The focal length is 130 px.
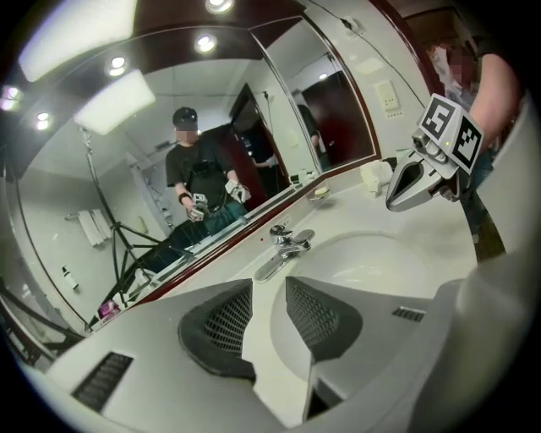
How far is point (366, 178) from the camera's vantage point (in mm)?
568

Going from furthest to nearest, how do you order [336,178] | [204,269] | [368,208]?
1. [336,178]
2. [368,208]
3. [204,269]

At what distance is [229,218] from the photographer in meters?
1.05

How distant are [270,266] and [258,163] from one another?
177.0 centimetres

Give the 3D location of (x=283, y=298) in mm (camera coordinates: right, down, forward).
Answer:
(41, 233, 314)

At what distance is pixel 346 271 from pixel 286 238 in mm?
268

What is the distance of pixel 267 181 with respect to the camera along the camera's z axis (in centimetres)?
200.2

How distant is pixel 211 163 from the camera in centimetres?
93.6

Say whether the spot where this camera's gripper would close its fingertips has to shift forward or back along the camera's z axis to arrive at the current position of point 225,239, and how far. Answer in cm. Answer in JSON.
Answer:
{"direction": "forward", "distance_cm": 29.5}

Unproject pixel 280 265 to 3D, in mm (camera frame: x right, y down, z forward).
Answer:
(36, 159, 385)

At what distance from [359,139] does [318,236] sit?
1597 millimetres

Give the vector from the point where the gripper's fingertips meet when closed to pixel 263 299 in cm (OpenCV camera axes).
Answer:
(-2.2, 16.9, 18.7)

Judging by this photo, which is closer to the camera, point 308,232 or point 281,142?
point 308,232

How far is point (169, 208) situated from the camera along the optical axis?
1776 mm

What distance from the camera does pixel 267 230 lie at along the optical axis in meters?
0.48

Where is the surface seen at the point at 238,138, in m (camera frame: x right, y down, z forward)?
(-0.442, -1.129, 1.699)

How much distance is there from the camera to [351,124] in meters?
1.22

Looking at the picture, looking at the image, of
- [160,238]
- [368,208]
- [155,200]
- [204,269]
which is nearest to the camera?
[204,269]

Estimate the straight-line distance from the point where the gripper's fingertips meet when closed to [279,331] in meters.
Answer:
0.25

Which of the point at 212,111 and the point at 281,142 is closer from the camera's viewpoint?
the point at 281,142

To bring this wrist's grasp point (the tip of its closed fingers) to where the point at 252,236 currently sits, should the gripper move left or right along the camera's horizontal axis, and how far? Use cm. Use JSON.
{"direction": "left", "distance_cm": 6.7}

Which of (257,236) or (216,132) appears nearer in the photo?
(257,236)

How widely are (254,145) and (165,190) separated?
159.0 centimetres

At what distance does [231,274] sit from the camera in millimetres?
417

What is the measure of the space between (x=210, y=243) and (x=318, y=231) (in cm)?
70.8

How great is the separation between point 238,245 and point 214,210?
26.04 inches

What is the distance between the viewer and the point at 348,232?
1.263 ft
